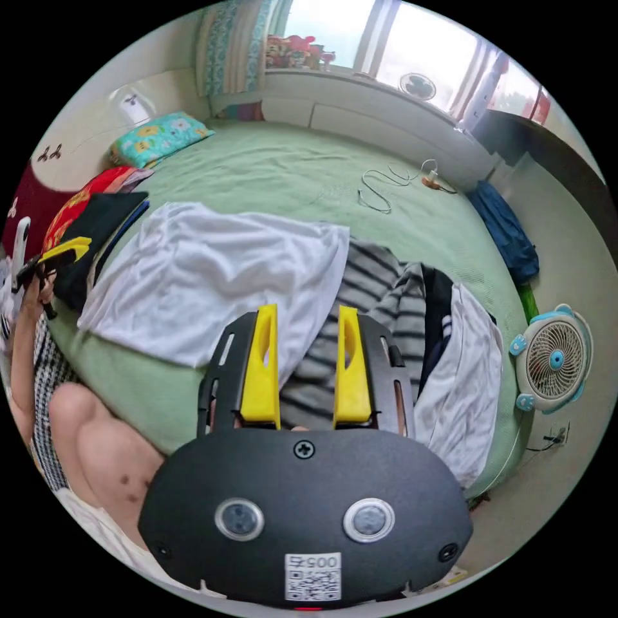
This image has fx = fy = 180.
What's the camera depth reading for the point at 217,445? around 4.3 centimetres
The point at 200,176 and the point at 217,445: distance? around 65.4 centimetres
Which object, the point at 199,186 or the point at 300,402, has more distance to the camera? the point at 199,186
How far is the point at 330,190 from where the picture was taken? around 42.9 centimetres
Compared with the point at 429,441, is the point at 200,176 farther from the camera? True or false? true
